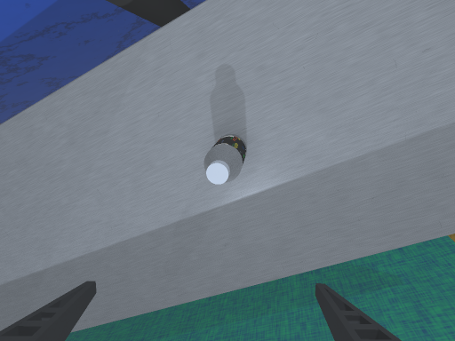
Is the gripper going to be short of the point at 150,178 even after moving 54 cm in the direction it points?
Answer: nope
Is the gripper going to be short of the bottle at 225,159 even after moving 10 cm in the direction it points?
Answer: yep
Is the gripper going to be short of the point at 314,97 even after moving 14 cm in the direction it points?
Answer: yep
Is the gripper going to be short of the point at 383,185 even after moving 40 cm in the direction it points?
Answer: nope
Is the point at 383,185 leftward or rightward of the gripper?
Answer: right
